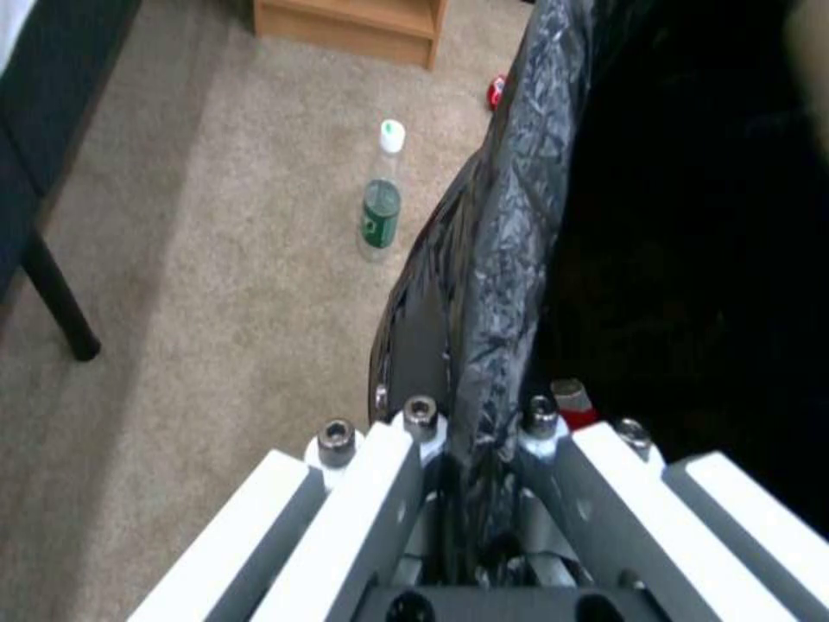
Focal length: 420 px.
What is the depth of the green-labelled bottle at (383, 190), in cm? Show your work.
True size ≈ 5.2 cm
Endpoints: (366, 187), (401, 193)
Size in pixels = sqrt((401 - 366)^2 + (193 - 187)^2) = 36 px
Distance from the camera = focal length * true size / size in pixels = 420 * 5.2 / 36 = 60.7 cm
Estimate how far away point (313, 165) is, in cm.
74.7
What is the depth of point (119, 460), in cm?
46.3
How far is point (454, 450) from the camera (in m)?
0.091
